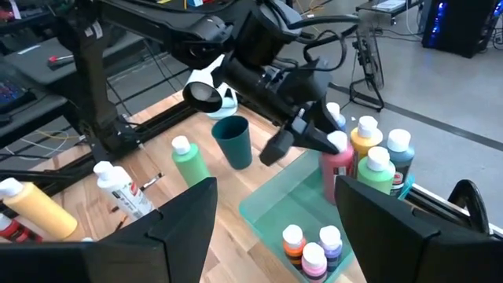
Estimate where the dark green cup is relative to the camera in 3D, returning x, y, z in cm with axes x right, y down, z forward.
(-6.1, -2.3, 58.6)
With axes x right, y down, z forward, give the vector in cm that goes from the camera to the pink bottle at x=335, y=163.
(12.5, 3.6, 39.9)
